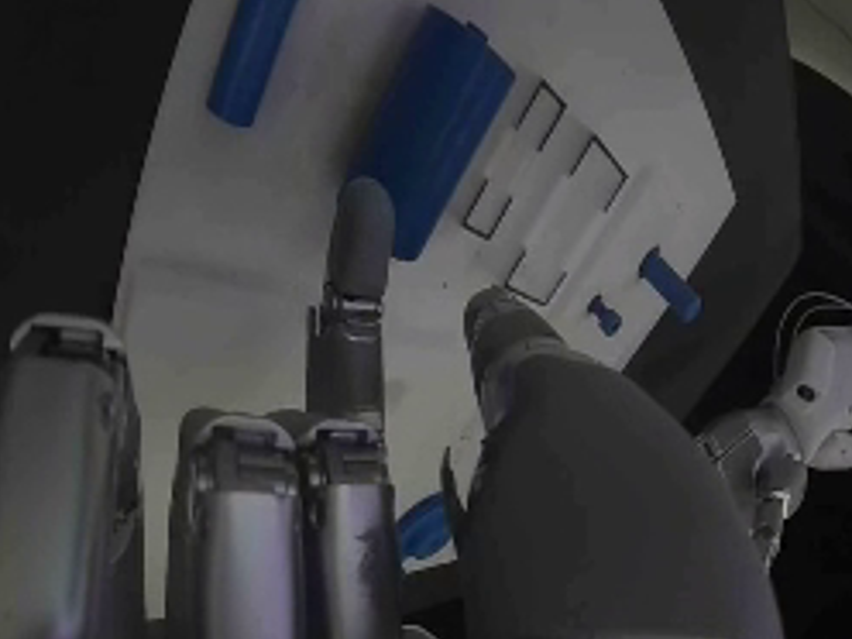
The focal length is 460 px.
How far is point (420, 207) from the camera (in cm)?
13.6
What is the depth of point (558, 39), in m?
0.157
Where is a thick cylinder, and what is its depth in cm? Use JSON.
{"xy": [438, 91], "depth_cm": 12.0}
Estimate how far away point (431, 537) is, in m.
0.328
